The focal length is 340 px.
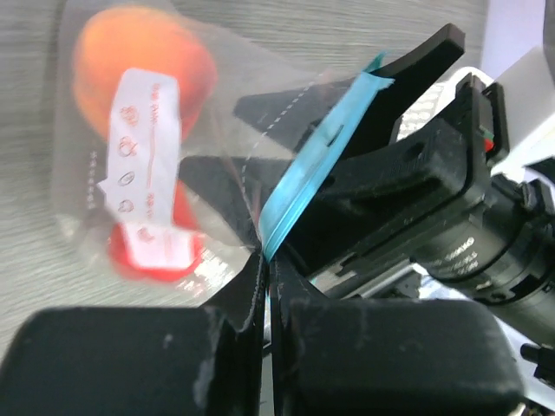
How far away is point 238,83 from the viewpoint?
27.3 cm

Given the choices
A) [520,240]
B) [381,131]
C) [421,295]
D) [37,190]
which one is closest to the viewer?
[520,240]

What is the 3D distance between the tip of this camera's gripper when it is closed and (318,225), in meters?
0.024

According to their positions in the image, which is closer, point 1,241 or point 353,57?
point 1,241

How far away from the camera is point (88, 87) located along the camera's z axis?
0.211m

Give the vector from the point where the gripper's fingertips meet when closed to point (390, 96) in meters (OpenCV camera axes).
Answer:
(0.060, -0.075, 0.020)

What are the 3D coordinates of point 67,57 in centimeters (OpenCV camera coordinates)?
(-12.7, -9.2, 20.3)

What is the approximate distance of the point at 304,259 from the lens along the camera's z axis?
152 mm

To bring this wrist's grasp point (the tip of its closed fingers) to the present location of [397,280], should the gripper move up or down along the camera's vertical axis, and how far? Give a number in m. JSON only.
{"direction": "down", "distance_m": 0.092}

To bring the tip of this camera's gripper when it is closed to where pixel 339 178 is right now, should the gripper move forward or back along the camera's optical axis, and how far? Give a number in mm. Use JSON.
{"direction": "back", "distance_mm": 21}

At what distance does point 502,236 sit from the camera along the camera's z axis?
5.55 inches

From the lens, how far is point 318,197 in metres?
0.131

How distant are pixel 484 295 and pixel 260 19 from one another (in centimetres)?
25.9

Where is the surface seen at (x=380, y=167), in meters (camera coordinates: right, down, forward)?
(0.035, -0.015, 0.118)

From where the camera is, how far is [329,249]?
14.3 centimetres

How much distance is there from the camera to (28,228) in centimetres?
21.0

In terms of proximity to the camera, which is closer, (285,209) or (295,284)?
(295,284)

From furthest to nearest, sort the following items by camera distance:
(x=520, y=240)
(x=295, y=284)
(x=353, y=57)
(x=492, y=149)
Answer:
(x=353, y=57) > (x=520, y=240) > (x=492, y=149) > (x=295, y=284)

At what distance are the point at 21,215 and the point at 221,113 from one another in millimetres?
149

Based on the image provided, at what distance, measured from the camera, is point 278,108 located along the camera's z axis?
19.4 cm

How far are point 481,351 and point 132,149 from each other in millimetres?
233

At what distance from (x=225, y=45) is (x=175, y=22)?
0.139ft

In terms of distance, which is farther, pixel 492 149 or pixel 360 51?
pixel 360 51

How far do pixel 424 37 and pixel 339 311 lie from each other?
1.662 ft

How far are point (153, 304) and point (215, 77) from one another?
18.8 cm

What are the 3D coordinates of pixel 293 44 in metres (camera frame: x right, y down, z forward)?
(0.014, -0.151, 0.309)

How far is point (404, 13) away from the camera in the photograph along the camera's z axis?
404 millimetres
